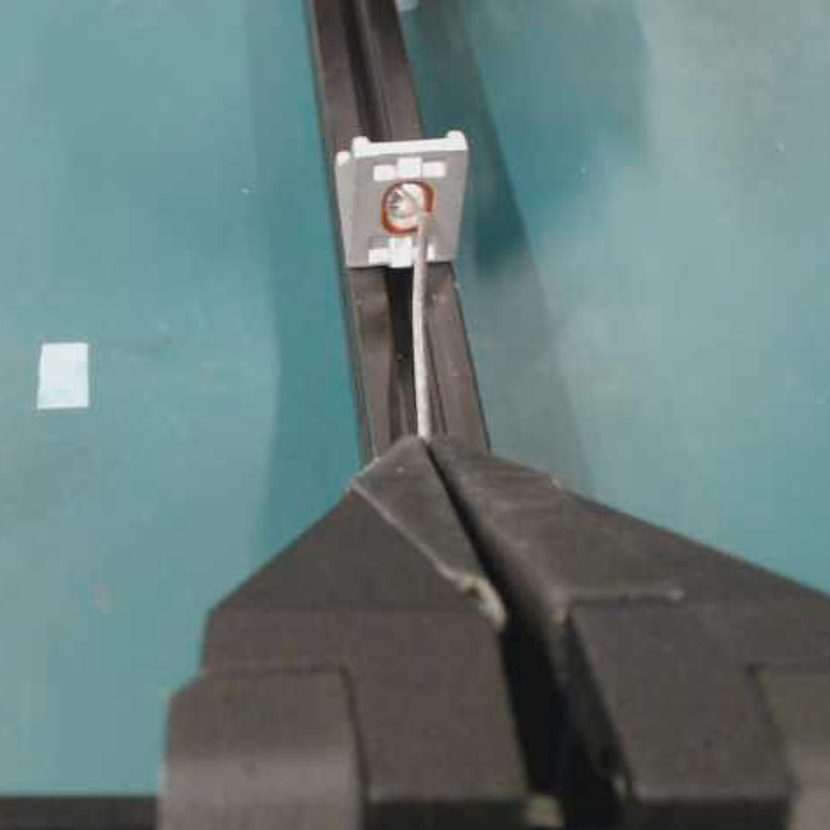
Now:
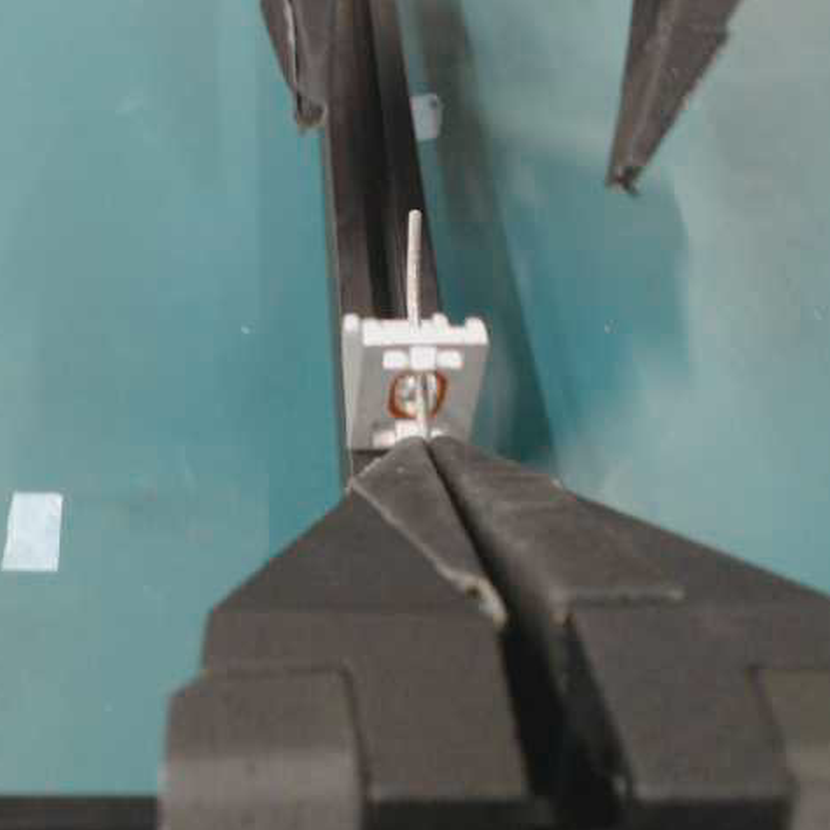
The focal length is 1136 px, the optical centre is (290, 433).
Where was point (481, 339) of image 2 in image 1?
[461, 147]
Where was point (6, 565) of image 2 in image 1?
[40, 404]
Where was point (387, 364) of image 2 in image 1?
[377, 177]
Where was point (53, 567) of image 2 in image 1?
[83, 403]
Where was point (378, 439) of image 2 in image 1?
[373, 255]
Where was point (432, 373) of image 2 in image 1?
[419, 183]
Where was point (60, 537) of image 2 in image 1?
[88, 379]
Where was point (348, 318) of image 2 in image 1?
[341, 153]
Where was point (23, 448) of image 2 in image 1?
[48, 305]
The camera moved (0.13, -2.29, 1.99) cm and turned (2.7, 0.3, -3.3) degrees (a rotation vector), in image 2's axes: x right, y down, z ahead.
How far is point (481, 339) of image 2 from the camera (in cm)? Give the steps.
In image 1: (461, 147)
Lens distortion: small
Corrected for the turn = (461, 147) rotated by (-2.7, -0.3, 3.3) degrees = (468, 213)
Parallax in y = 213 - 339 = -126 px
Pixels from centre = 213 - 433 = -220 px
Depth = (focal length · move down - pixels from centre · move ahead) / parallax = (1136 · (-2.29) - (-220) · 1.99) / (-126) = (-2601.44 - (-437.8)) / (-126) = -2163.64 / (-126) = 17.2 cm
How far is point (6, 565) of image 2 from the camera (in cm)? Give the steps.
In image 1: (40, 404)
Lens distortion: small
Corrected for the turn = (40, 404) rotated by (-2.7, -0.3, 3.3) degrees = (34, 443)
Parallax in y = 443 - 565 = -122 px
Pixels from centre = 443 - 433 = 10 px
Depth = (focal length · move down - pixels from centre · move ahead) / parallax = (1136 · (-2.29) - 10 · 1.99) / (-122) = (-2601.44 - 19.9) / (-122) = -2621.34 / (-122) = 21.5 cm
